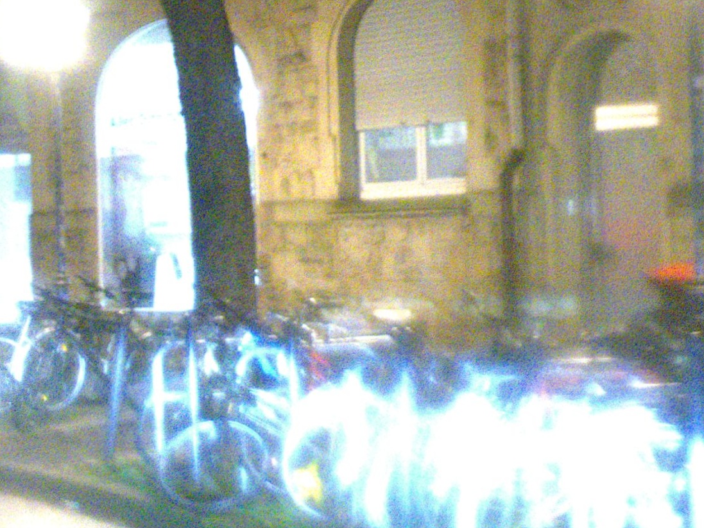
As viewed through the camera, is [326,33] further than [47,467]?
Yes

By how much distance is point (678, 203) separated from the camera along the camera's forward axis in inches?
680

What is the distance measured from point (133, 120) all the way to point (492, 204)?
6434 millimetres

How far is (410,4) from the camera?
20.5m

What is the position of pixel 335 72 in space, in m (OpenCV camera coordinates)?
(-0.16, -1.84, 21.28)

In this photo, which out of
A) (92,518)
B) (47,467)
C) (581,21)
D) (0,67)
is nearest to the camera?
(92,518)

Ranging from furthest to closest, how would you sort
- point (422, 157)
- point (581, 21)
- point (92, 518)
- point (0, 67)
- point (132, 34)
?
point (0, 67) → point (132, 34) → point (422, 157) → point (581, 21) → point (92, 518)

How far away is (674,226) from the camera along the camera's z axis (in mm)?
17476

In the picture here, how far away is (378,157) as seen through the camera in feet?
69.2

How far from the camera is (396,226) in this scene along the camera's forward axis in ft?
66.8

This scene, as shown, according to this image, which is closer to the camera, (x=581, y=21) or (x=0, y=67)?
(x=581, y=21)

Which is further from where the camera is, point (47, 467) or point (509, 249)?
point (509, 249)

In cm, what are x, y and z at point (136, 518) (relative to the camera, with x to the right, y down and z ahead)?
(-126, 148, 1290)

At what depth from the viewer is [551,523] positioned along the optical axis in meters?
8.78

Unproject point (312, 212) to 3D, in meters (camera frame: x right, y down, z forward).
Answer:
(-0.39, -0.50, 21.65)

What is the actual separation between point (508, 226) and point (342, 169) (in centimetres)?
283

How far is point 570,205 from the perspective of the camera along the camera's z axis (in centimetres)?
1845

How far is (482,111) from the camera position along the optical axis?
64.5 feet

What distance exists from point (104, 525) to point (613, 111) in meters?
7.27

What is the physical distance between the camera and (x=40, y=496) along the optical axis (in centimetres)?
1393

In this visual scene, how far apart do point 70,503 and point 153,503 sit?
1031mm

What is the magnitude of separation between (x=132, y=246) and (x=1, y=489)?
946cm

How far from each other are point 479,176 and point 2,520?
26.8 feet
